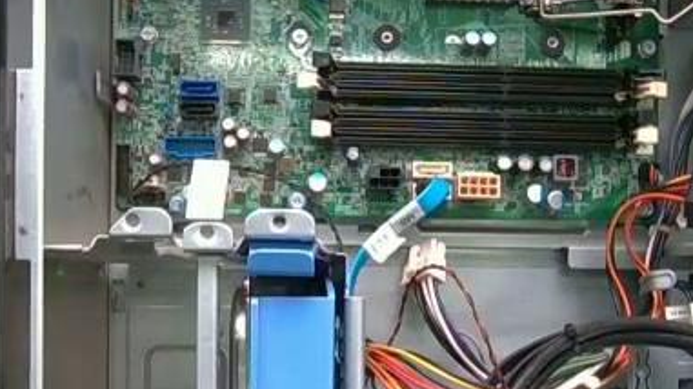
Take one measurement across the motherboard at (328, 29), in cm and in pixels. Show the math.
Physical size ≈ 24.2 cm
Endpoints: (116, 28), (658, 33)
Apparent size = sqrt((658 - 116)^2 + (33 - 28)^2) = 542 px
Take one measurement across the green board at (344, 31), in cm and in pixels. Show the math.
Physical size ≈ 24.2 cm
Endpoints: (117, 31), (657, 31)
Apparent size = 657 - 117 = 540 px
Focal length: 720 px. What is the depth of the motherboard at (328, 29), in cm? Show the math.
Distance from the camera = focal length * physical size / apparent size = 720 * 24.2 / 542 = 32.1 cm
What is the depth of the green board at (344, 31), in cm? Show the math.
Distance from the camera = focal length * physical size / apparent size = 720 * 24.2 / 540 = 32.3 cm
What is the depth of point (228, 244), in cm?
17.7
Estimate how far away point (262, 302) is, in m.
0.180
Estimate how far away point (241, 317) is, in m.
0.188
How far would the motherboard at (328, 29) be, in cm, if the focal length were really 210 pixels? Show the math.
Distance from the camera = focal length * physical size / apparent size = 210 * 24.2 / 542 = 9.4 cm
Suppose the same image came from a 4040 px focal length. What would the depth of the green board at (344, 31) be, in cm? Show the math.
Distance from the camera = focal length * physical size / apparent size = 4040 * 24.2 / 540 = 181.1 cm
